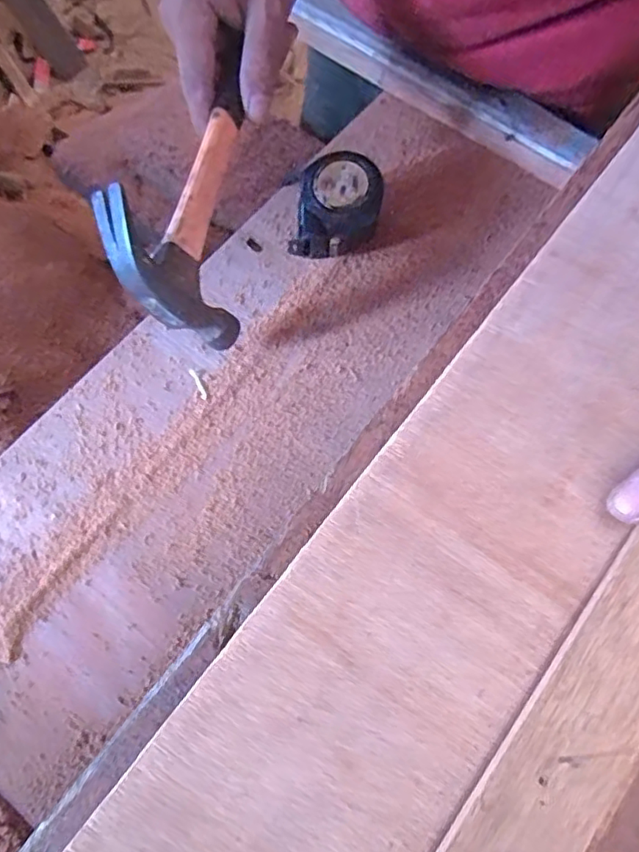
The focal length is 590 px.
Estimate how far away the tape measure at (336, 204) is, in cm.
40.6
